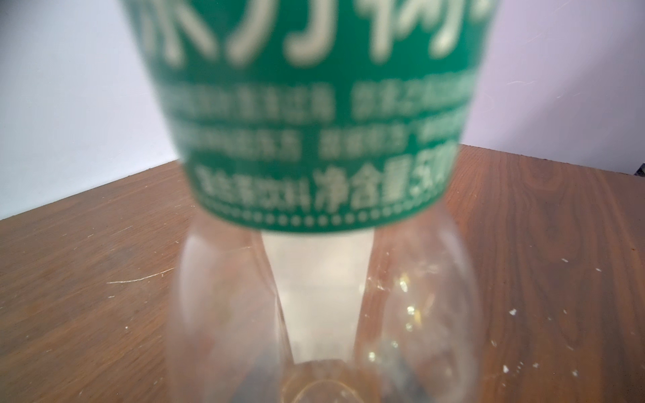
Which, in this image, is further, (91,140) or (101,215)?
(91,140)

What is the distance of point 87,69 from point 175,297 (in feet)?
1.261

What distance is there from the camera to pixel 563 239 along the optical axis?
23.8 centimetres

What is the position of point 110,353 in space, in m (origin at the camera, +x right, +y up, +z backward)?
(-0.154, -0.091, -0.163)

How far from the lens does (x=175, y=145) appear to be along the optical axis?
0.462 m

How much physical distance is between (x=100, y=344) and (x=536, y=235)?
40.9cm

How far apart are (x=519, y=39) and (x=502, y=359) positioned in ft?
1.597

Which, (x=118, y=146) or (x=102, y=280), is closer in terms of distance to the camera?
(x=102, y=280)

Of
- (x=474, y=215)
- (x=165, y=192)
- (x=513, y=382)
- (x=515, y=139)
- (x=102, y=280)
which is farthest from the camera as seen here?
(x=515, y=139)

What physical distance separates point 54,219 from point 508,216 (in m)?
0.576

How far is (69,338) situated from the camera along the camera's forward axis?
0.172 m

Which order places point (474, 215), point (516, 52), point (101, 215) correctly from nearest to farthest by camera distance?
1. point (474, 215)
2. point (101, 215)
3. point (516, 52)

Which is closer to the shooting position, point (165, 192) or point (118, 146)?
point (165, 192)

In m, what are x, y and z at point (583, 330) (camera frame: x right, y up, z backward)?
(0.190, -0.076, -0.164)

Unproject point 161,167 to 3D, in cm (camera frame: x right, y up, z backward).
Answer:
(-31.3, 9.1, -43.8)

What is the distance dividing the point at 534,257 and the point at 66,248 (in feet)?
1.612

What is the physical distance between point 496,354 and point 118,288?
311 mm

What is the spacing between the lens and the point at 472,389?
0.139 metres

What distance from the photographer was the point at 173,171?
0.425m

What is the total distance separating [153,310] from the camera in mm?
189

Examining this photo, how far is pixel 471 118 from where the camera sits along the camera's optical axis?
463 millimetres

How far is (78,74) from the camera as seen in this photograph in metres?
0.337

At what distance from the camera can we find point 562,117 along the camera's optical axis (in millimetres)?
397
